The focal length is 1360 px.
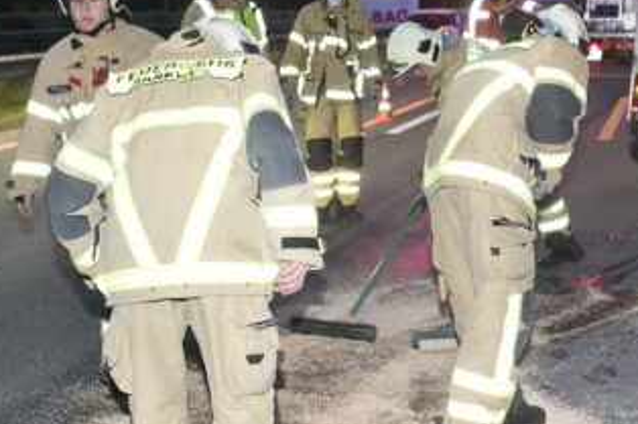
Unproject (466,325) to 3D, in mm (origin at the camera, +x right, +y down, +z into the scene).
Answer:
(539, 417, 4985)

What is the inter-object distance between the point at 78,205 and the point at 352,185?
251 inches

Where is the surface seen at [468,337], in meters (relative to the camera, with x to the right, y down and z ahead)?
(0.54, 0.45, 4.91)

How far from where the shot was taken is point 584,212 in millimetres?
10680

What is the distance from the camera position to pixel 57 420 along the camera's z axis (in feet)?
18.5

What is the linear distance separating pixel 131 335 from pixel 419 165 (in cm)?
973

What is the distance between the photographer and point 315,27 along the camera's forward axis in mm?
10384

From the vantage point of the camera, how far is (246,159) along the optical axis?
3.80m

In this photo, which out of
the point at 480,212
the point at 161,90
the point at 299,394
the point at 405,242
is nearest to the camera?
the point at 161,90

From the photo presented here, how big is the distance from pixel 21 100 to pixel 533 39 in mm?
16825

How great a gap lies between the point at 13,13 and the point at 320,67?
3757 cm

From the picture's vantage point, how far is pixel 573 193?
11.6 m

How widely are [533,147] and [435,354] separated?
1.76 m

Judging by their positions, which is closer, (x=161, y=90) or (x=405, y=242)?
(x=161, y=90)

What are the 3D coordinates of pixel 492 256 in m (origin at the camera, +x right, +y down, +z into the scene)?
(0.62, 0.16, 4.83)

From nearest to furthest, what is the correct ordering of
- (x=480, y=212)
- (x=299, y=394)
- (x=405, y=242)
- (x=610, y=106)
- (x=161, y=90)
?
(x=161, y=90) < (x=480, y=212) < (x=299, y=394) < (x=405, y=242) < (x=610, y=106)

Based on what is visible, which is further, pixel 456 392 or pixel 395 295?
pixel 395 295

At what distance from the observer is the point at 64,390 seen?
608cm

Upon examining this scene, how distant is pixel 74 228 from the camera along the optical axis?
4091 millimetres

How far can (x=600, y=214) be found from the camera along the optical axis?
1057 cm

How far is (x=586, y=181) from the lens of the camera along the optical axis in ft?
40.8

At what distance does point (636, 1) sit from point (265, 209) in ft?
101

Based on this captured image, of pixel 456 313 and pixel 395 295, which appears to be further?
pixel 395 295
